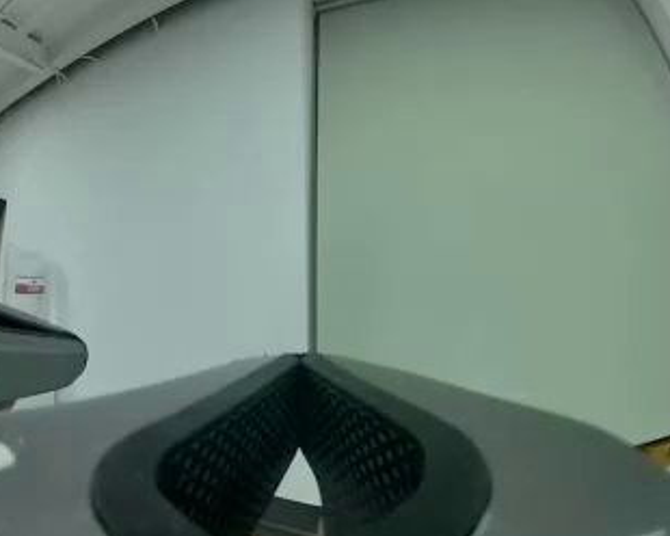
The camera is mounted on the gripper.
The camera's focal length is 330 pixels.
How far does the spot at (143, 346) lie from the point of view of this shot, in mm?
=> ~1331 millimetres
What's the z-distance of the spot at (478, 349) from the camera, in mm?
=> ~1112 millimetres
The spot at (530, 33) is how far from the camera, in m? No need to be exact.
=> ~1.00 metres
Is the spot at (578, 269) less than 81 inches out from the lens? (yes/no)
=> Yes
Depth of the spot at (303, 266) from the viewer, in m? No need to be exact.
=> ~1.13 metres
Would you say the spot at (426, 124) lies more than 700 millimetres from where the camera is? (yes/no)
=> Yes
